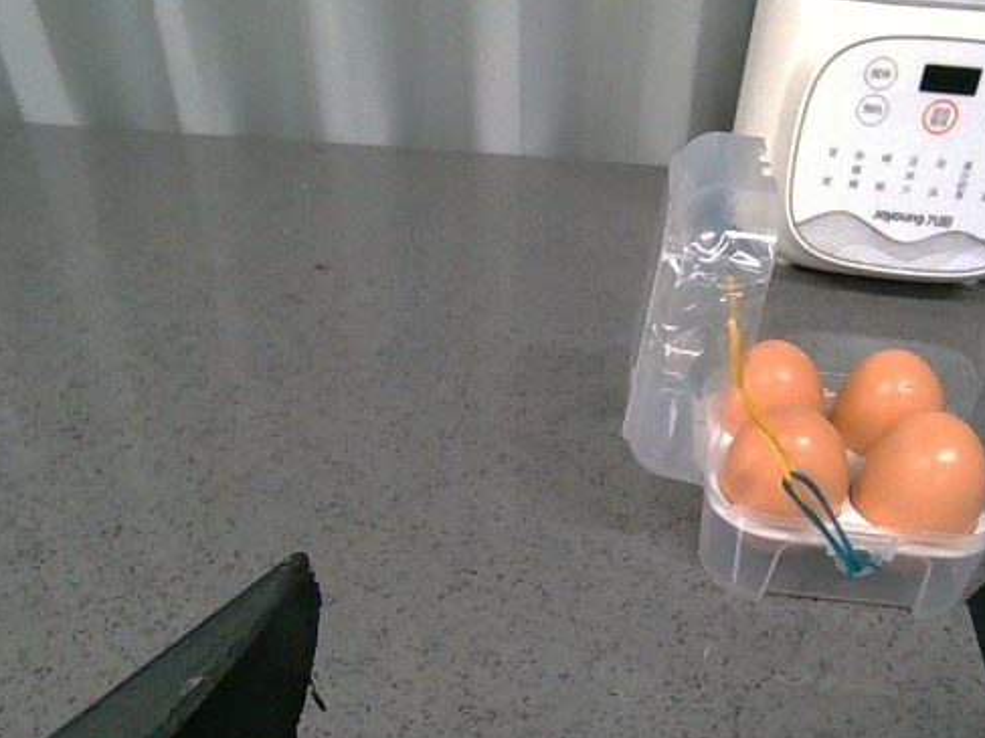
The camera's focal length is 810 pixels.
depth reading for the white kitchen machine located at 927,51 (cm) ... 44.1
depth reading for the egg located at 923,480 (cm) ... 26.5
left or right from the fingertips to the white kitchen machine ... right
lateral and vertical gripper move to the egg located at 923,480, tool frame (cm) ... right: 10.7 and down: 8.1
